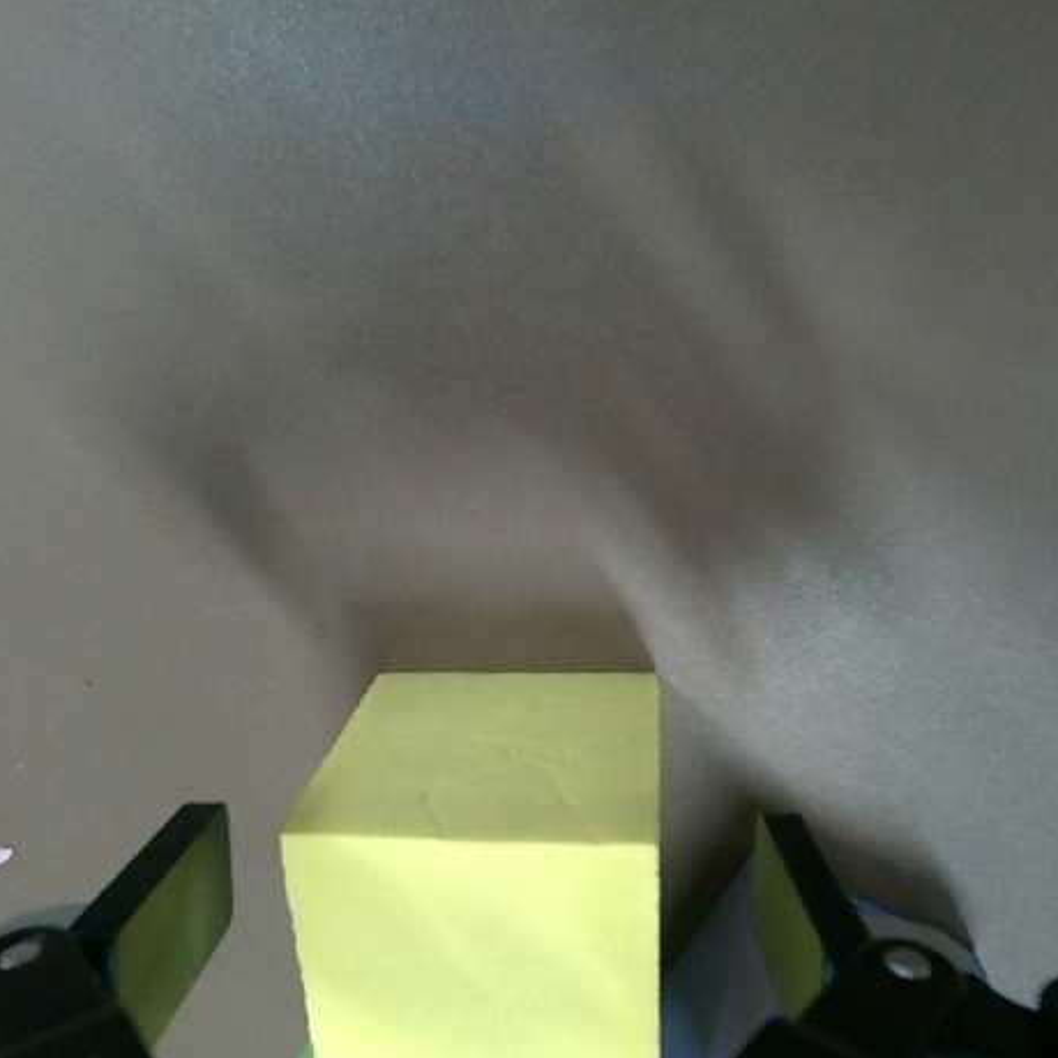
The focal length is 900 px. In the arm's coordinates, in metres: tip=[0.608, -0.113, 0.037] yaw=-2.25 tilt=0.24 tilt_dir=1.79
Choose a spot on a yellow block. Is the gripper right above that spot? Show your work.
Yellow block: pixel (469, 842)
Going straight down, the gripper lands at: (495, 857)
Error right in the picture ≈ -0.001 m
Error up in the picture ≈ 0.014 m
Picture right, in the arm's axes = (cos(yaw), sin(yaw)) = (cos(-2.25), sin(-2.25)) = (-0.628, -0.778)
Picture up, in the arm's axes = (-sin(yaw), cos(yaw)) = (0.778, -0.628)
Move = error right * picture right + error up * picture up = -0.001 * (-0.628, -0.778) + 0.014 * (0.778, -0.628) = (0.012, -0.008) m
Goal = tip + move = (0.608, -0.113) + (0.012, -0.008) = (0.620, -0.121) m
Distance to move = sqrt(0.012^2 + (-0.008)^2) = 0.014 m
Lined up (within 0.02 m)? 0.014 < 0.02, so yes
